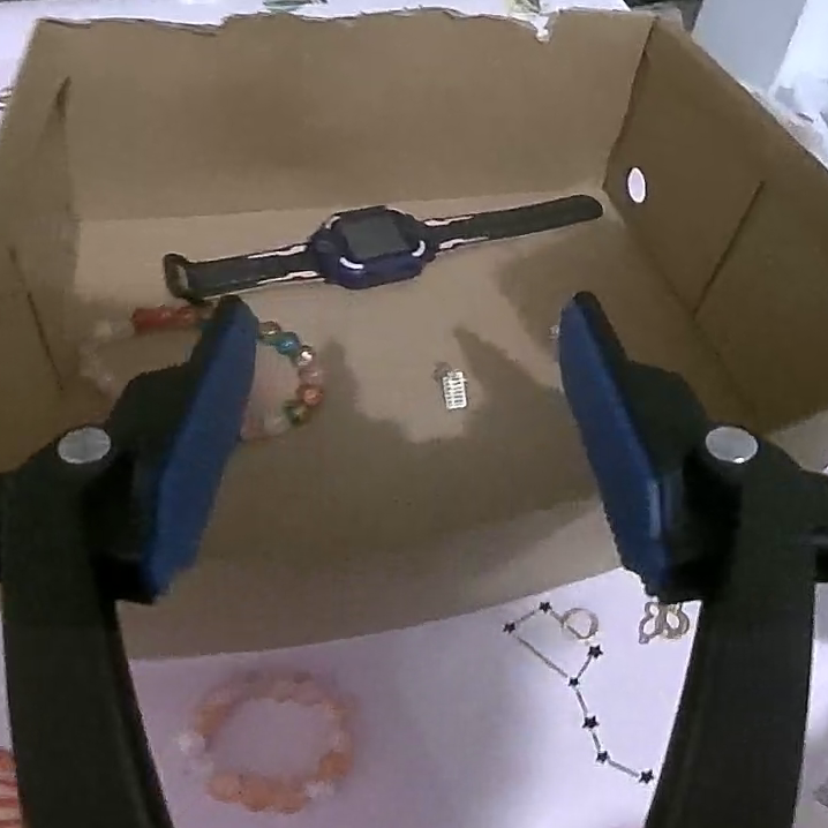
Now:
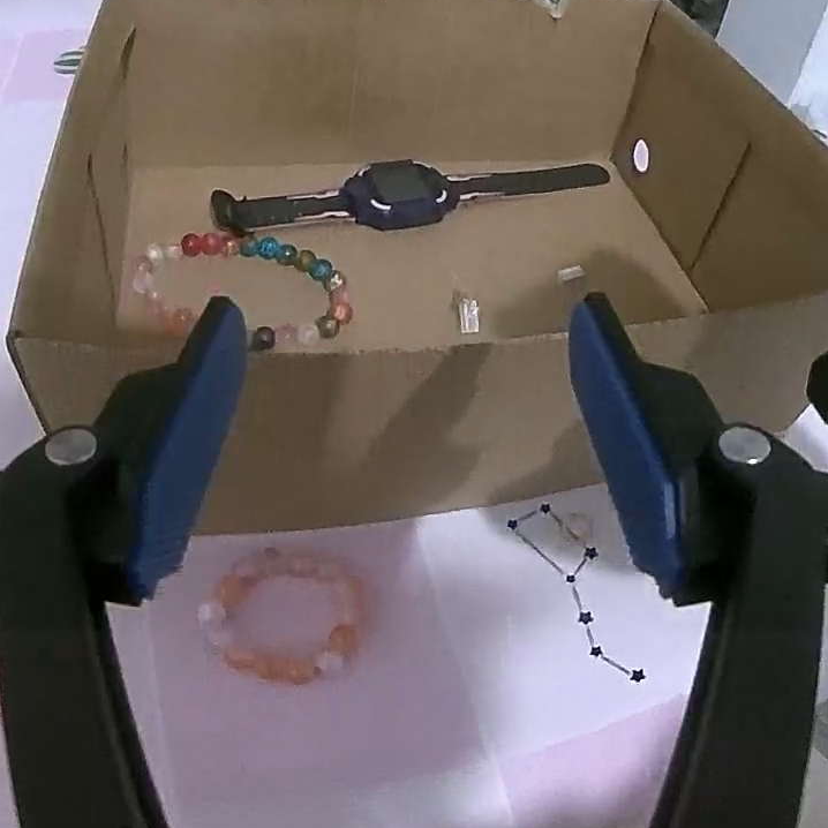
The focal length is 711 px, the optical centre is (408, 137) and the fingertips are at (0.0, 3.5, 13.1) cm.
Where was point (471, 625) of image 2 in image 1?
[468, 738]
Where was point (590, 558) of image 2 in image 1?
[594, 657]
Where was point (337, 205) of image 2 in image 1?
[303, 264]
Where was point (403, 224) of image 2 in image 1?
[377, 281]
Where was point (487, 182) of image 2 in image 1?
[468, 226]
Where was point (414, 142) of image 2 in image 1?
[387, 179]
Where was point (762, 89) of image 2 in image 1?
[771, 117]
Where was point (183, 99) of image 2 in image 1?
[126, 149]
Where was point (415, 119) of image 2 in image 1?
[387, 154]
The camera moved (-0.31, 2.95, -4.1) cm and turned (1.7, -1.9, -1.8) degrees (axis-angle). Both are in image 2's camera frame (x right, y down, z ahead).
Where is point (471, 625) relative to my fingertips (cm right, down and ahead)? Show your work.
In image 1: (468, 738)
Lens distortion: too large to triangulate
Depth: about 19.6 cm
Right of the camera: about 2.1 cm
Down from the camera: about 16.3 cm
Offset = (right, down, depth) - fingertips = (2.1, 16.3, 19.6) - (0.0, 3.5, 13.1) = (2.1, 12.8, 6.5) cm
Would closing now pinch that exact spot? no
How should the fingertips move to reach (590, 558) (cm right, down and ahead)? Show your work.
In image 1: (594, 657)
Lens distortion: too large to triangulate
Depth: about 22.0 cm
Right of the camera: about 6.7 cm
Down from the camera: about 15.4 cm
Offset = (right, down, depth) - fingertips = (6.7, 15.4, 22.0) - (0.0, 3.5, 13.1) = (6.7, 11.9, 8.9) cm
Would closing now pinch that exact spot? no
